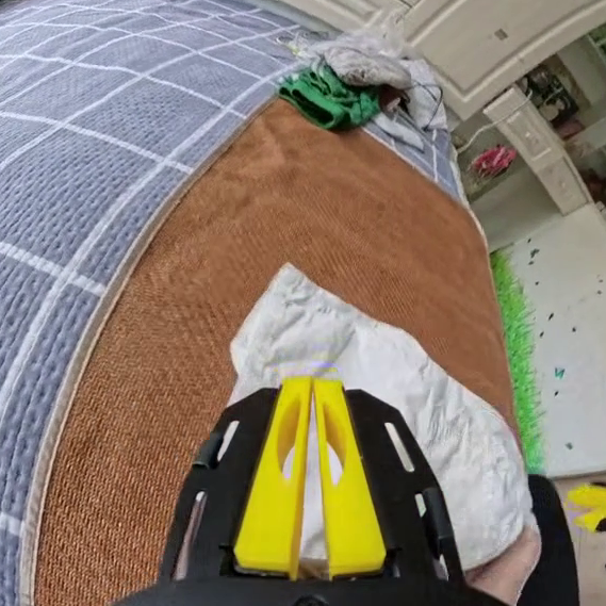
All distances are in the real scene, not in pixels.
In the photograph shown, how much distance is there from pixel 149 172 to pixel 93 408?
1.046 feet

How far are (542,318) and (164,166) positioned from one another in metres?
2.072

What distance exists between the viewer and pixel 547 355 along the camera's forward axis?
141.5 cm

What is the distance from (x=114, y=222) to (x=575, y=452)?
194.8 cm

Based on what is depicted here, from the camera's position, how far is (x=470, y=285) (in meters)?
0.684

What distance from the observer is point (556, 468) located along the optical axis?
1.054m

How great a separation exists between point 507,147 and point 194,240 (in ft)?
5.851

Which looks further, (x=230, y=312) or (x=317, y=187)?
(x=317, y=187)

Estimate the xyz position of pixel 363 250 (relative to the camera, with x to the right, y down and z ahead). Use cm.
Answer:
(10.2, -9.2, 51.1)

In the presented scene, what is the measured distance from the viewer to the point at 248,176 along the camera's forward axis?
0.462 m

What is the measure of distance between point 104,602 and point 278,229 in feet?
1.542

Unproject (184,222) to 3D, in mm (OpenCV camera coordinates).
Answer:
(-145, -105, 359)

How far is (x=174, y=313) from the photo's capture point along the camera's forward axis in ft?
0.970

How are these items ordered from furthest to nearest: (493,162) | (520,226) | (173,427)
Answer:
(520,226) → (493,162) → (173,427)

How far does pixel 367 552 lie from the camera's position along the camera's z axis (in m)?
0.051

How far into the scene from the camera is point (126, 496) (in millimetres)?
189

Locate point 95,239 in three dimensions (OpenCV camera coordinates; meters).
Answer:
(-0.228, -0.083, 0.291)

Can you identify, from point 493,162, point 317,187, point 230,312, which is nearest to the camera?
point 230,312

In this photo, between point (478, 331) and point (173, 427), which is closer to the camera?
point (173, 427)

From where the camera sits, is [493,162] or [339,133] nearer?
[339,133]

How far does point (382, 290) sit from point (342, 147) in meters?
0.392

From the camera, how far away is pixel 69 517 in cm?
15.4

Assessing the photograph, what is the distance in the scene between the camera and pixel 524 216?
77.55 inches
